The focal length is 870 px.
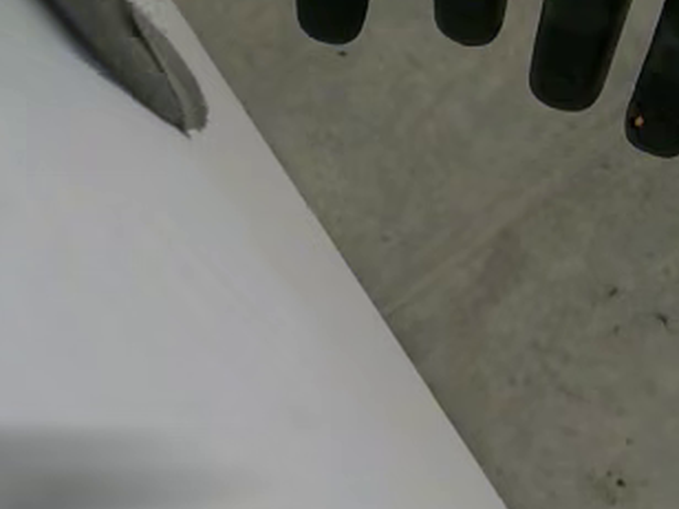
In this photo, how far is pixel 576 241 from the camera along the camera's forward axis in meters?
0.650

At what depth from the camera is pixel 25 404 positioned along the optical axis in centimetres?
27.0

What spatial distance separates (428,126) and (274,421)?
38.2 centimetres

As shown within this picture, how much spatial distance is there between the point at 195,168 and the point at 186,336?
19.9 centimetres

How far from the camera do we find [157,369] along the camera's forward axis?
35.1 centimetres

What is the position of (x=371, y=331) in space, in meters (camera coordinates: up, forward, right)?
(-0.058, 0.650, 0.024)

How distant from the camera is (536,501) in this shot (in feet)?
2.047

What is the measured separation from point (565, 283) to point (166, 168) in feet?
1.002

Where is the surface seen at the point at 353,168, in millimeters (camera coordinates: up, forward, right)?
(71, 748, 12)

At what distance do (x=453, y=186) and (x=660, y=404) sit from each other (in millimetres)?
229

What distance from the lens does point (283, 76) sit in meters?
0.799

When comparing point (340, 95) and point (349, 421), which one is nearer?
point (349, 421)

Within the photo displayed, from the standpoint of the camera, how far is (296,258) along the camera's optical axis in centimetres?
61.9

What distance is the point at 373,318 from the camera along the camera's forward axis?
2.238ft

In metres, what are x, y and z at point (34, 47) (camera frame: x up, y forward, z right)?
(0.114, 0.486, -0.169)

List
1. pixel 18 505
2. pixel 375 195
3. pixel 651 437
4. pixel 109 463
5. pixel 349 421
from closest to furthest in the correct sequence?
pixel 18 505, pixel 109 463, pixel 349 421, pixel 651 437, pixel 375 195

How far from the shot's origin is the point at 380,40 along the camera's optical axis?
0.761m

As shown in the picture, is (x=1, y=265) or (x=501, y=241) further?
(x=501, y=241)

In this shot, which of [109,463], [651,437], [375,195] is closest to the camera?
[109,463]

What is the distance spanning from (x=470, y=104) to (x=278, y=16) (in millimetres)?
214

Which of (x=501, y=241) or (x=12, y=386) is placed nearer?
(x=12, y=386)

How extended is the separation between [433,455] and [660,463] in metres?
0.160

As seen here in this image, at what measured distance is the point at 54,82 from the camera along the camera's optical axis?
0.475 metres
